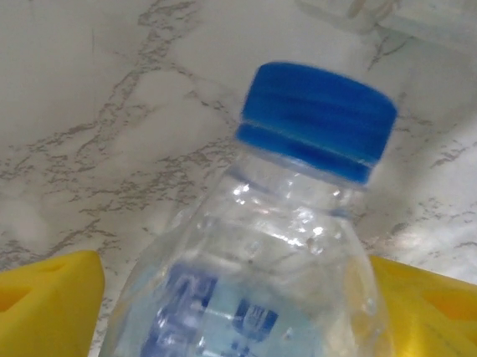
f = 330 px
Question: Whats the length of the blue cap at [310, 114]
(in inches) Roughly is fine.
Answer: 2 in or so.

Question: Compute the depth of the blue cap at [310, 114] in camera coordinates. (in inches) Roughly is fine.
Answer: 4 in.

